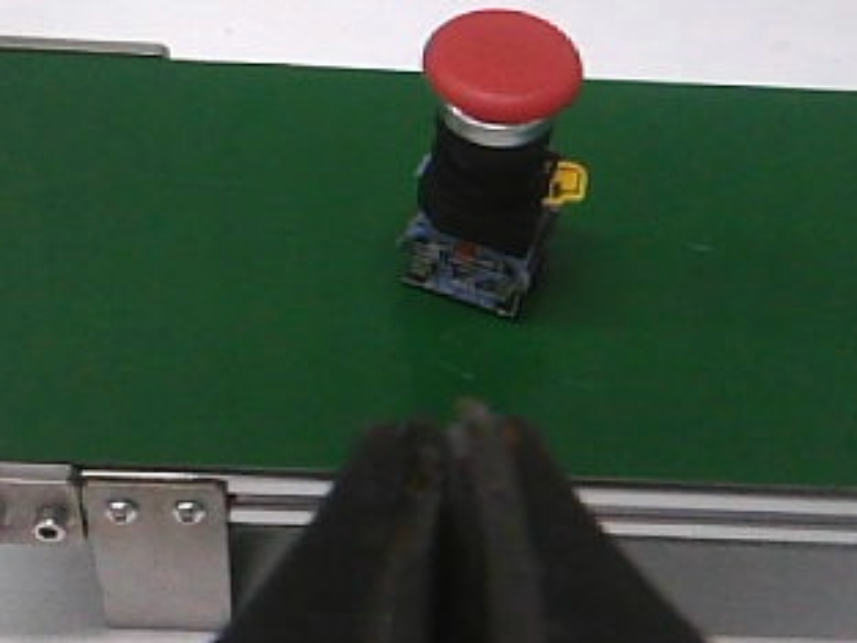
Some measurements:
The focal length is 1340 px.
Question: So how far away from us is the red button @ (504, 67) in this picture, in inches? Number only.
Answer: 12.1

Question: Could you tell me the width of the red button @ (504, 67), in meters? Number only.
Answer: 0.036

